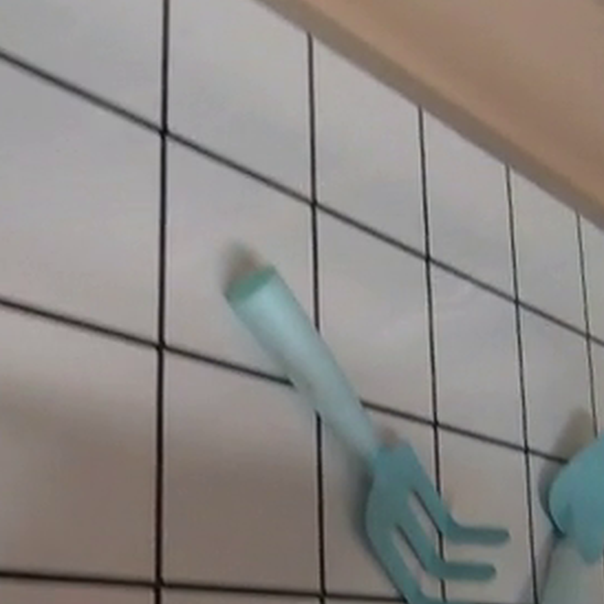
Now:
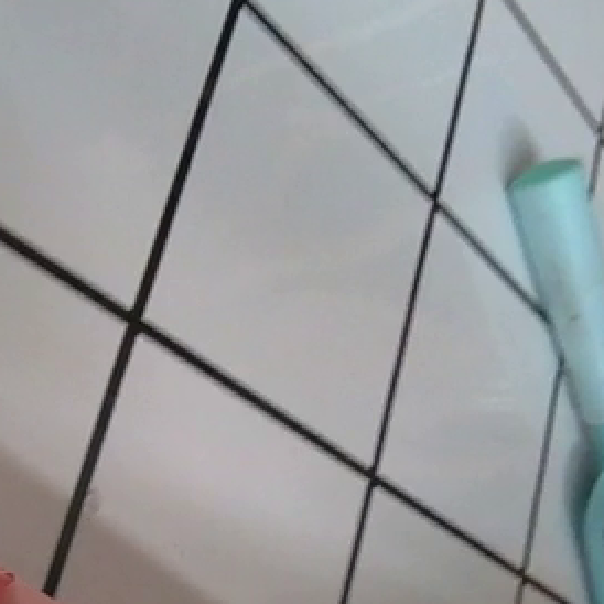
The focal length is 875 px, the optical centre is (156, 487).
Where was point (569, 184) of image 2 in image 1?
[272, 289]
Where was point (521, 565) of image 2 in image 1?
[318, 588]
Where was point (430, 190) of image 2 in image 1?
[154, 341]
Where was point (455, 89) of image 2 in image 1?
[157, 247]
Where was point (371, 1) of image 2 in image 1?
[59, 222]
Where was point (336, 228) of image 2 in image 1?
[75, 416]
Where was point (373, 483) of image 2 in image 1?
[159, 589]
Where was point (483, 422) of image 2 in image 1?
[253, 495]
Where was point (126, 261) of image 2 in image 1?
out of view
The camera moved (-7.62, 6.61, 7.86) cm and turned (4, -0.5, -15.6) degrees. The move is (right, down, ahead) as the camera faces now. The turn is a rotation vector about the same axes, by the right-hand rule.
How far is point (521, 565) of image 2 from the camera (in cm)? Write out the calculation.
Match in image 1: (318, 588)
Lens distortion: small
Without the rotation = (318, 588) rotated by (-4, 0.5, 15.6) degrees = (286, 692)
Parallax in x = 286 - 521 = -235 px
Pixels from centre = 286 - 156 = 130 px
Depth = (focal length * move right - pixels from centre * move ahead) / parallax = (875 * (-7.62) - 130 * 7.86) / (-235) = (-6667.5 - 1021.8) / (-235) = -7689.3 / (-235) = 32.7 cm
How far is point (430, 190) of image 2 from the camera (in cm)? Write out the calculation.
Match in image 1: (154, 341)
Lens distortion: small
Without the rotation = (154, 341) rotated by (-4, 0.5, 15.6) degrees = (192, 408)
Parallax in x = 192 - 430 = -238 px
Pixels from centre = 192 - 156 = 36 px
Depth = (focal length * move right - pixels from centre * move ahead) / parallax = (875 * (-7.62) - 36 * 7.86) / (-238) = (-6667.5 - 282.96) / (-238) = -6950.46 / (-238) = 29.2 cm
